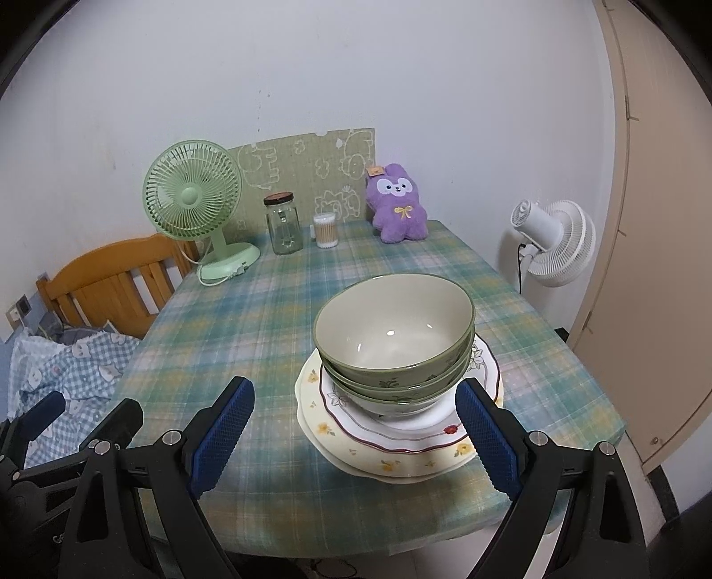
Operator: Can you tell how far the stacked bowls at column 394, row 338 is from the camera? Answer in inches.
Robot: Around 9.5in.
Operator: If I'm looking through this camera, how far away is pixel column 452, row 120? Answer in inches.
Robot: The camera is 23.9in from pixel column 452, row 120.
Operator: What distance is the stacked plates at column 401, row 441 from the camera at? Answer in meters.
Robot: Around 0.200m.
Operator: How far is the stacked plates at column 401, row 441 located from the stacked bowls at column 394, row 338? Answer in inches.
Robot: Around 3.6in.
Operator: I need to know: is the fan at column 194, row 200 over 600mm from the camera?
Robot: no
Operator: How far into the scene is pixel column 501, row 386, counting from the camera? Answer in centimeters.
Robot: Approximately 22.4cm.
